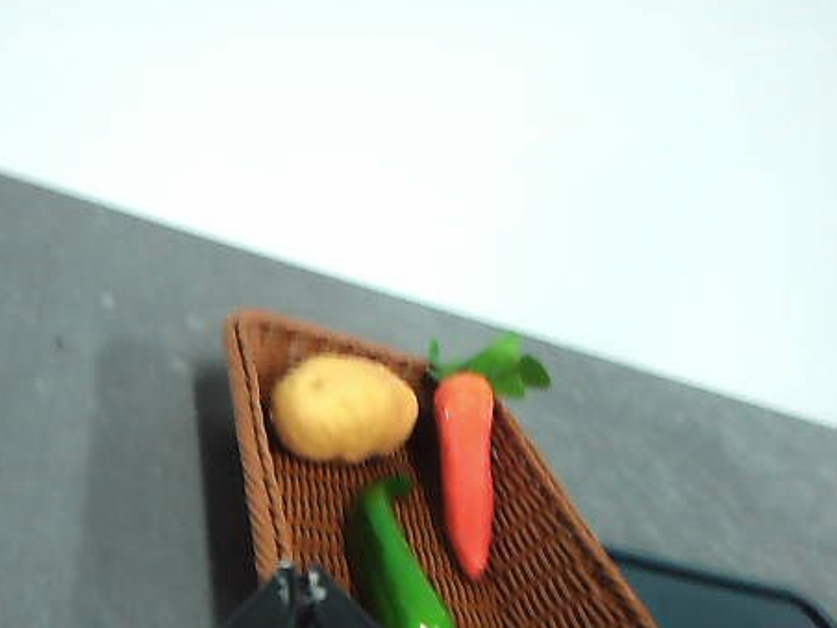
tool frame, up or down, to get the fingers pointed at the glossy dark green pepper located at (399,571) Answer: Down.
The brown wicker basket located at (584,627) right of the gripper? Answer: Yes.
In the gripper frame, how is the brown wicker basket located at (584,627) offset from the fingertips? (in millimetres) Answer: Right: 136 millimetres / down: 161 millimetres / forward: 229 millimetres.
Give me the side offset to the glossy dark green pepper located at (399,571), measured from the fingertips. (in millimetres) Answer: Right: 44 millimetres.
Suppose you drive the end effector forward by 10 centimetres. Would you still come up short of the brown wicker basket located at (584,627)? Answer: Yes.
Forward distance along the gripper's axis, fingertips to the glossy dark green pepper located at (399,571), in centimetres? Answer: Approximately 21.7 centimetres.
